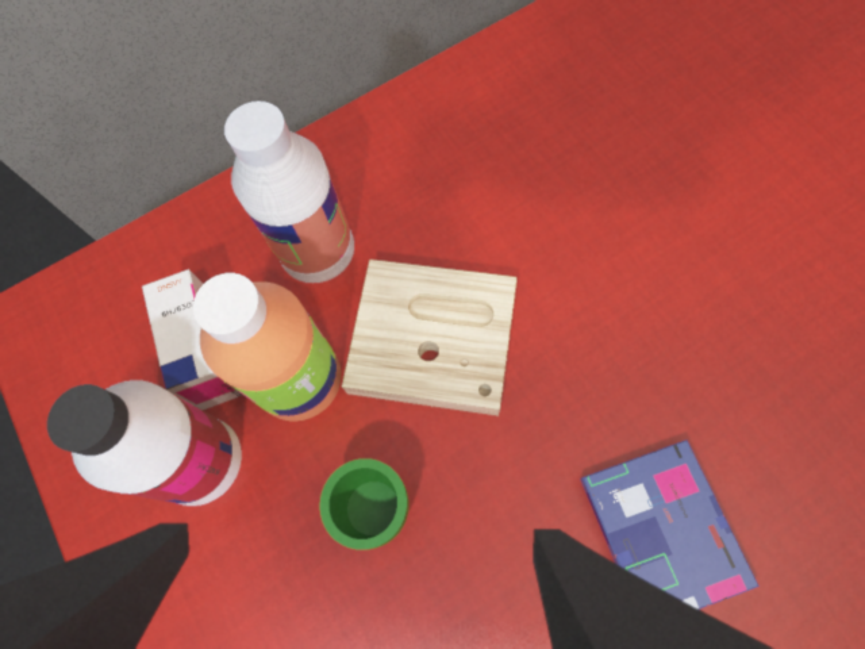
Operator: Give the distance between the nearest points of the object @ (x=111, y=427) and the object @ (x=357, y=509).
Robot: 65 millimeters.
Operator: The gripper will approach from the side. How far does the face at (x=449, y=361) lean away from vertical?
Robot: 90 degrees.
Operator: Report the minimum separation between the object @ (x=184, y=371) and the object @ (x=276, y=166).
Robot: 48 millimeters.
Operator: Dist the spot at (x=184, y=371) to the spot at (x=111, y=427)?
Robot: 86 millimeters.
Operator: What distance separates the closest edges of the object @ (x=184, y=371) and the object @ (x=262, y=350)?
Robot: 6 millimeters.
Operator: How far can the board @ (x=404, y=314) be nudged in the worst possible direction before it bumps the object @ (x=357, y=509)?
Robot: 44 millimeters.
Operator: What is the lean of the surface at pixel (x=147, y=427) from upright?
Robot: 30 degrees.
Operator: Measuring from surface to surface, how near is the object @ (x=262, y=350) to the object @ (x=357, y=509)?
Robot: 46 millimeters.
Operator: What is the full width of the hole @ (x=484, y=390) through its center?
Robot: 8 millimeters.
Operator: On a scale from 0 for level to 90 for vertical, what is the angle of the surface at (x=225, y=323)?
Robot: 0 degrees.
